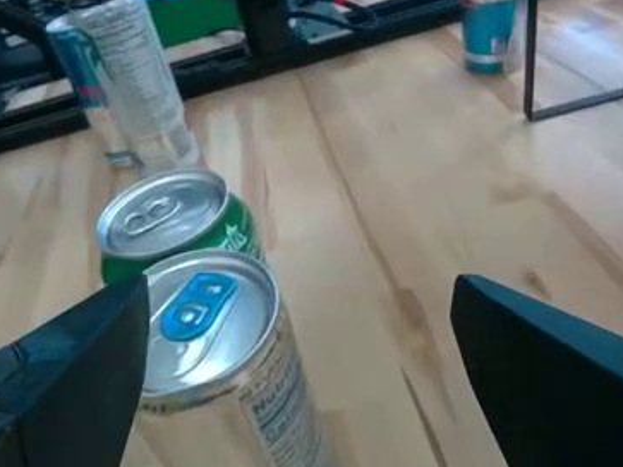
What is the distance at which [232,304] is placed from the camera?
0.501ft

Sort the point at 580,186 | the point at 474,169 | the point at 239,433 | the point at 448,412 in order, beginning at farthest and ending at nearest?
the point at 474,169, the point at 580,186, the point at 448,412, the point at 239,433

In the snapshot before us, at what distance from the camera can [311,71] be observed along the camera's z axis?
22.93 inches

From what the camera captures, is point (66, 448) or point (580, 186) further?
point (580, 186)

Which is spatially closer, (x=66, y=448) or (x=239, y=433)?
(x=66, y=448)

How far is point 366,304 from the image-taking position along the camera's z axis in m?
0.325

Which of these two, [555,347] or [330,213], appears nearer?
[555,347]

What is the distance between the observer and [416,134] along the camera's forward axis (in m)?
0.450

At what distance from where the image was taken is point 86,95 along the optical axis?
0.448 meters

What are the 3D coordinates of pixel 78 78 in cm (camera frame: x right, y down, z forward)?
(-19.1, -12.7, 43.9)

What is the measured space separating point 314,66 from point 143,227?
42.9 centimetres

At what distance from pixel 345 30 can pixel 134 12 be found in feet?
0.844

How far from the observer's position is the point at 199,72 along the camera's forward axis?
586 mm

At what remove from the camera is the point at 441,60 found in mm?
541

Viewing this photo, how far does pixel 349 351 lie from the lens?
0.989ft

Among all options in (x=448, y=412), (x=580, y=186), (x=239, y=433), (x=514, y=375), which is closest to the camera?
(x=514, y=375)

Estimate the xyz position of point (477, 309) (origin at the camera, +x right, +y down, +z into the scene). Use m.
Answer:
(0.029, 0.013, 0.102)

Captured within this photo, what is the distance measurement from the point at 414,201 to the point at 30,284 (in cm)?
28.4

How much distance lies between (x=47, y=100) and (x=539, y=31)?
53.7 centimetres

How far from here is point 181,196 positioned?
22.0cm

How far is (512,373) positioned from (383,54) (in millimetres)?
531

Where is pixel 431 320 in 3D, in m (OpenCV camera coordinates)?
(0.063, 0.046, 0.307)

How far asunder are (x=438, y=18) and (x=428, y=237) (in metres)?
0.342
